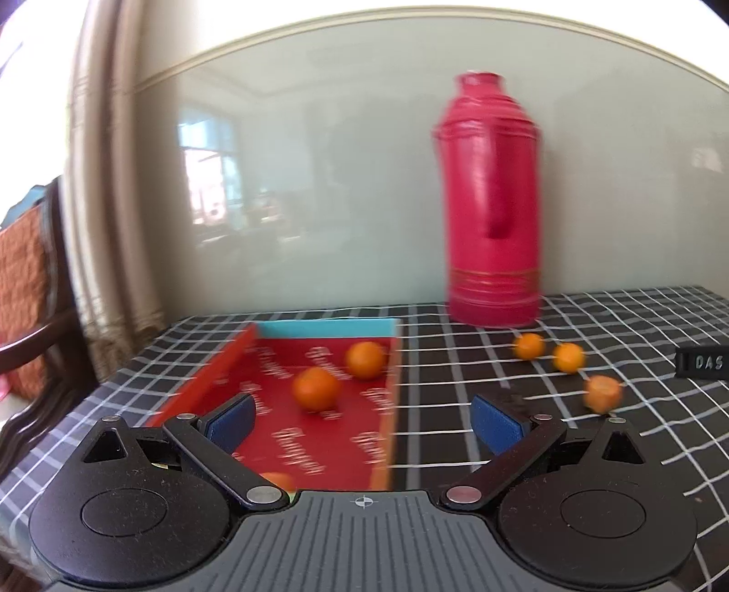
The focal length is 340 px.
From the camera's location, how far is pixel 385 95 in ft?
1.592

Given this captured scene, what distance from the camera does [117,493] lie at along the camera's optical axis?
0.161ft

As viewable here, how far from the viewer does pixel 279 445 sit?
259mm

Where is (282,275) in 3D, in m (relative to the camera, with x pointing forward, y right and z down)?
(0.604, -0.147, -0.070)

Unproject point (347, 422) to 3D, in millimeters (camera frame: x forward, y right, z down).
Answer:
(284, -14, 94)

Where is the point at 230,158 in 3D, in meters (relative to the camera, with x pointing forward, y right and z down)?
(0.547, -0.245, -0.287)

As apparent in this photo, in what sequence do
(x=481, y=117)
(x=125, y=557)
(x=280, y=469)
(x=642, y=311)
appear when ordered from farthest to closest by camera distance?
(x=642, y=311) → (x=481, y=117) → (x=280, y=469) → (x=125, y=557)

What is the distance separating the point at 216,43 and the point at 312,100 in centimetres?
26.9

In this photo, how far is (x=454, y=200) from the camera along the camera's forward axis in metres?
0.422

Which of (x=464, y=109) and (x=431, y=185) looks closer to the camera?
(x=464, y=109)

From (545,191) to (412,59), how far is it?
12.74 inches

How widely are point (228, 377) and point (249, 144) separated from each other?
0.438 meters

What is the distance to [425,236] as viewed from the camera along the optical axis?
555 millimetres

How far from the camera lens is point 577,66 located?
1.336ft

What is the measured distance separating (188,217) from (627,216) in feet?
2.810

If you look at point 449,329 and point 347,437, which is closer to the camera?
point 347,437

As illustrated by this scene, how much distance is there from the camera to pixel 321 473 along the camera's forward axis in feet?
0.746

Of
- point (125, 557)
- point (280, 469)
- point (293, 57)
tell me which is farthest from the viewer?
point (293, 57)

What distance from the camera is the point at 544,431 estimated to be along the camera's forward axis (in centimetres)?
8.2

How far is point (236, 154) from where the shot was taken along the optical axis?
21.40 inches

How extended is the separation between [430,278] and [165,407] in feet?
1.522

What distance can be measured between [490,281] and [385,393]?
0.214 metres

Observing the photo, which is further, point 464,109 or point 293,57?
point 293,57
